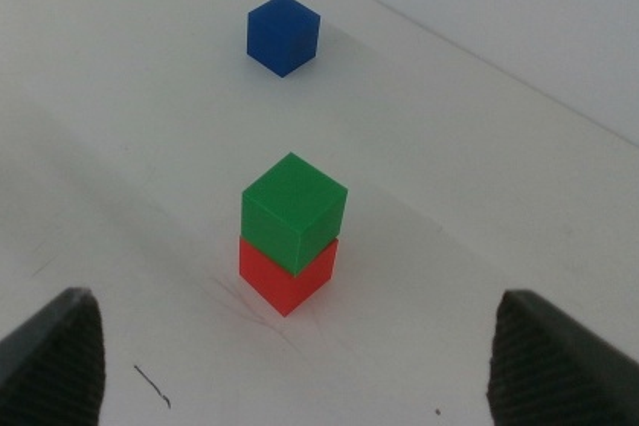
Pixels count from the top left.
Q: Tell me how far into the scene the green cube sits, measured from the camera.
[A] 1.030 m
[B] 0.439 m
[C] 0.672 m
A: B
